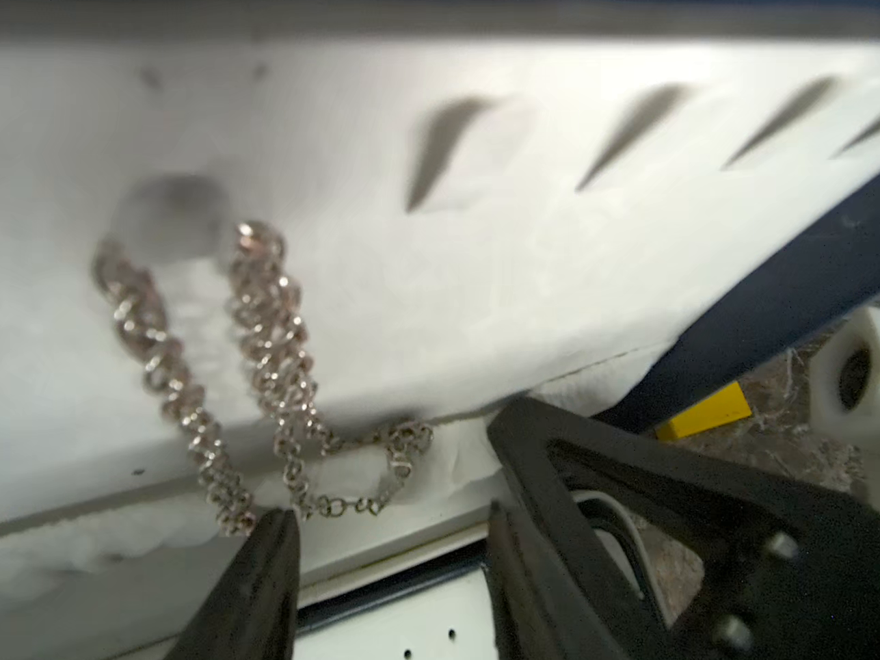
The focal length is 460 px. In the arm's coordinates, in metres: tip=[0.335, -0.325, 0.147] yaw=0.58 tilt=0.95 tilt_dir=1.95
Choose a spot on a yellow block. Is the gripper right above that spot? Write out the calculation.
Yellow block: at (716, 412)
Spot straight below the gripper: (347, 522)
Gap right in the image ≈ 0.225 m
Gap up in the image ≈ 0.050 m
Image right, in the arm's axes = (cos(yaw), sin(yaw)) = (cos(0.58), sin(0.58)) = (0.836, 0.548)
Image up, in the arm's axes = (-sin(yaw), cos(yaw)) = (-0.548, 0.836)
Move = gap right × image right + gap up × image up = 0.225 × (0.836, 0.548) + 0.050 × (-0.548, 0.836) = (0.161, 0.165) m
Goal = tip + move = (0.335, -0.325) + (0.161, 0.165) = (0.496, -0.160) m
Length of the move = √(0.161² + 0.165²) = 0.231 m
Lined up (within 0.02 m)? 0.231 ≥ 0.02, so no
